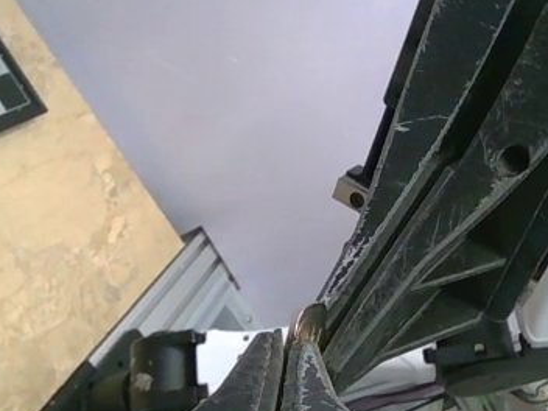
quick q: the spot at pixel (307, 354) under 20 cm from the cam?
yes
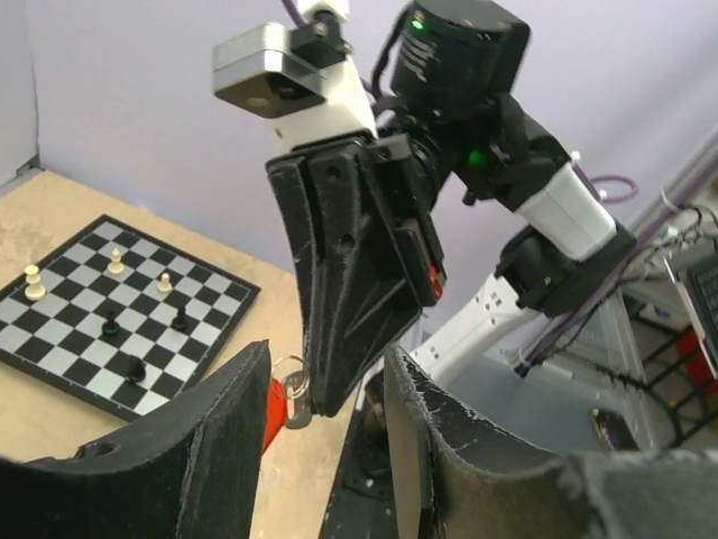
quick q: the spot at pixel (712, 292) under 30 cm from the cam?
no
